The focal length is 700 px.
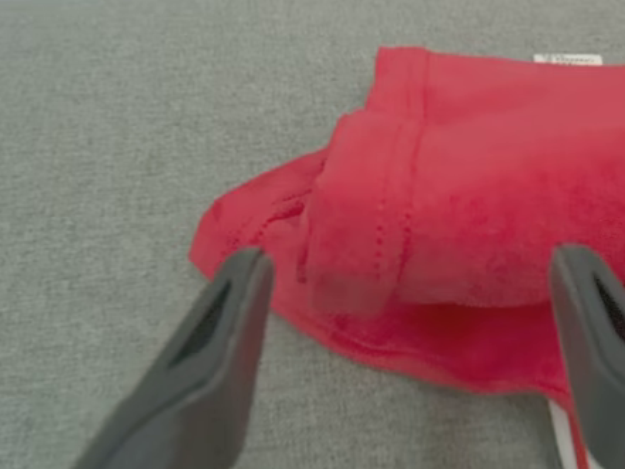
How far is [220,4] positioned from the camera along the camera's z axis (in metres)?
0.292

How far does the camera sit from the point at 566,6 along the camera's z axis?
0.282 meters

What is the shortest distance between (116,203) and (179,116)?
42mm

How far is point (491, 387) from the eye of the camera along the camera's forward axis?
158 millimetres

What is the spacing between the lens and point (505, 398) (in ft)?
0.542

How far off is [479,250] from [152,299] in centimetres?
9.5

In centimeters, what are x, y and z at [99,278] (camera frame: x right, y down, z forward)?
(-5.7, 1.1, 19.7)

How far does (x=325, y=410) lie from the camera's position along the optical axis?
16.8 cm

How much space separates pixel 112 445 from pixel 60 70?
220 mm

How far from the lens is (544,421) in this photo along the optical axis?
161mm

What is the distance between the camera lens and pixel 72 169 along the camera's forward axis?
22.7 centimetres

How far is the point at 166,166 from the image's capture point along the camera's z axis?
0.223m

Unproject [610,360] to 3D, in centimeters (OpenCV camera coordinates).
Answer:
(3.3, 1.4, 7.8)

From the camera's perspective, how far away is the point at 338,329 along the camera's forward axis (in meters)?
0.172

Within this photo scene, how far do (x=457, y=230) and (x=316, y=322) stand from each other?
0.053 meters

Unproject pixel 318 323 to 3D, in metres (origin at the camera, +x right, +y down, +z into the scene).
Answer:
(0.001, 0.021, 0.174)
